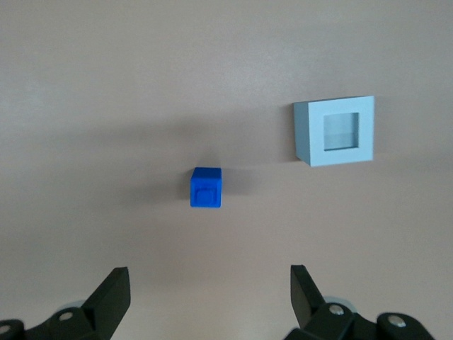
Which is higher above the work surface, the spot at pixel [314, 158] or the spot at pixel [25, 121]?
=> The spot at pixel [314, 158] is higher.
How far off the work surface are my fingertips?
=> I'd estimate 313 mm.
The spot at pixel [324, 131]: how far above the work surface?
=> Its height is 68 mm.
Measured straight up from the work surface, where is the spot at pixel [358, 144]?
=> It's 77 mm up.
